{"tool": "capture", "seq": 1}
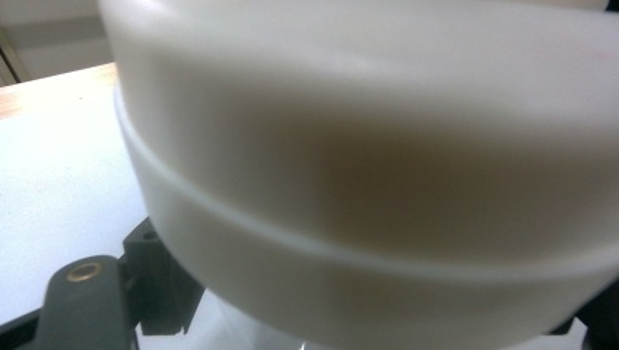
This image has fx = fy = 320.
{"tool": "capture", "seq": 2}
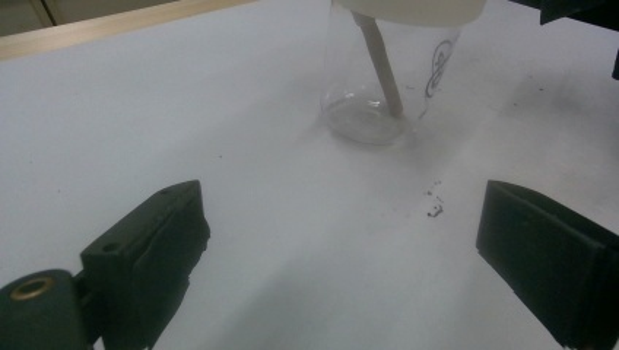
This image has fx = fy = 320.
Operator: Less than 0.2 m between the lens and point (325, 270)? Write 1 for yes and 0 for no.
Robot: 1
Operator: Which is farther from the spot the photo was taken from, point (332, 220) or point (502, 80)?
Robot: Point (502, 80).
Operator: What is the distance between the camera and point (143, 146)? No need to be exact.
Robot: 0.20 m.
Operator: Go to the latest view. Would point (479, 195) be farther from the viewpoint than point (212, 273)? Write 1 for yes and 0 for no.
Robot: 1
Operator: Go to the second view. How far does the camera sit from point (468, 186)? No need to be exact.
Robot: 0.20 m.
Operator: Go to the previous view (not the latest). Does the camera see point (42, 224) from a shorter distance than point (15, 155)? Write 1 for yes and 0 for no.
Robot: 1
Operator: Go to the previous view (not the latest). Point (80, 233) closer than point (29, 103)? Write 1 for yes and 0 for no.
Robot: 1
